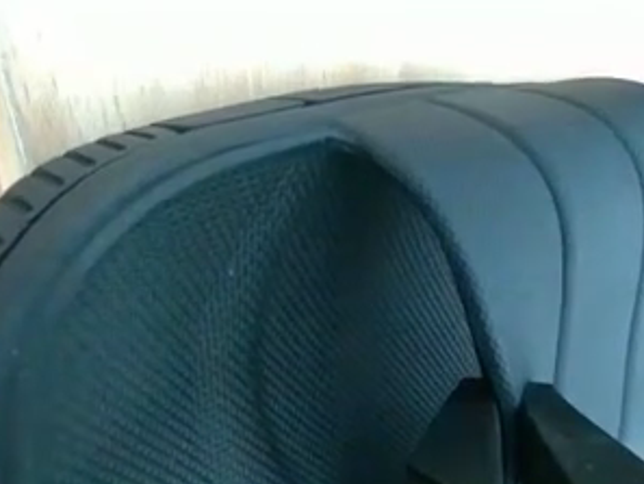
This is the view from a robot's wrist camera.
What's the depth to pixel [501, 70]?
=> Roughly 10.1 in from the viewpoint.
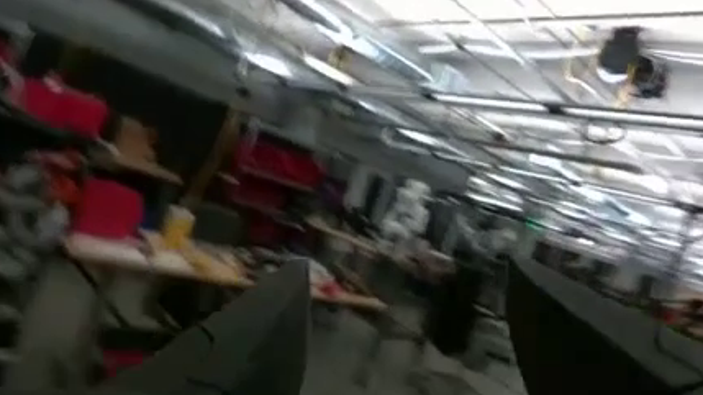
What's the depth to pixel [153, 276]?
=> Roughly 89.7 in from the viewpoint.
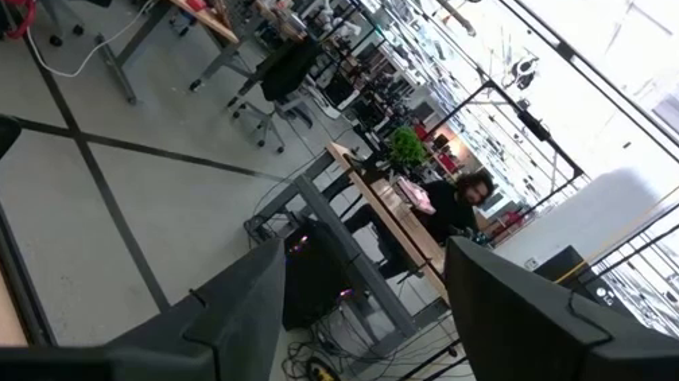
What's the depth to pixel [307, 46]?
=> Roughly 152.1 in from the viewpoint.
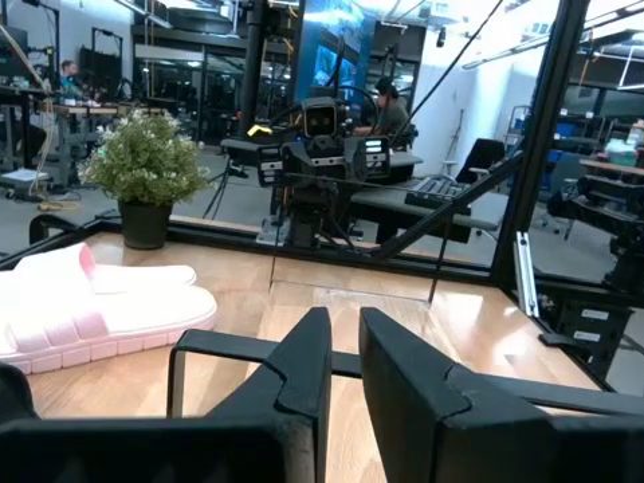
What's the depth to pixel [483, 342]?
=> Roughly 23.5 in from the viewpoint.
